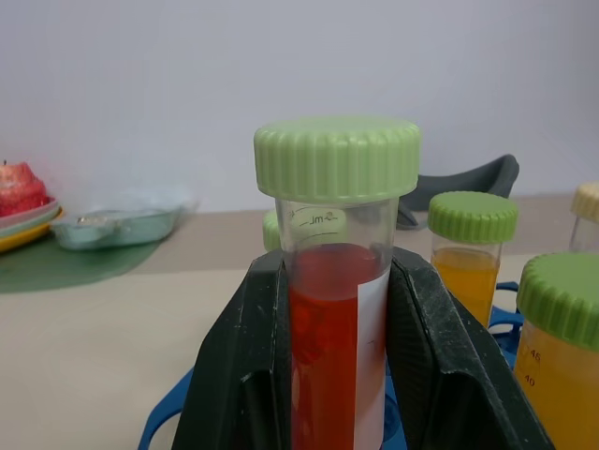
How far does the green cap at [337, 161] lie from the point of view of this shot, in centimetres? 6.3 cm.
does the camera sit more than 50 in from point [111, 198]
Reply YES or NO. NO.
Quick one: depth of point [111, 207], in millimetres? 542 mm.
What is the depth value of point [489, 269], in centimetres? 15.1 cm.
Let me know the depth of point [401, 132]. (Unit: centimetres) 6.6 cm.
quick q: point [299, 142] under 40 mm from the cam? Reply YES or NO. NO.
